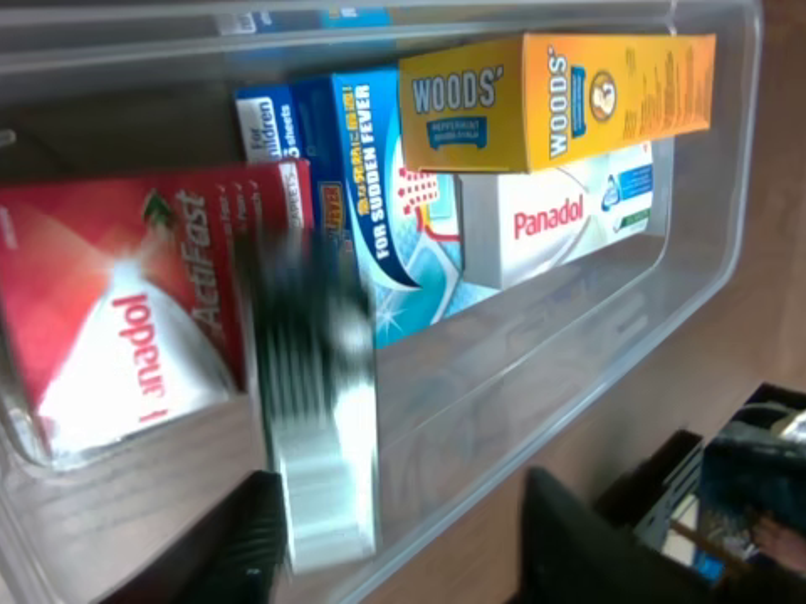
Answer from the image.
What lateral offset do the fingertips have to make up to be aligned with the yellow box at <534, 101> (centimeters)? Right: 5 cm.
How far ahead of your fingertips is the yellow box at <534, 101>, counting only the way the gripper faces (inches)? 4 in.
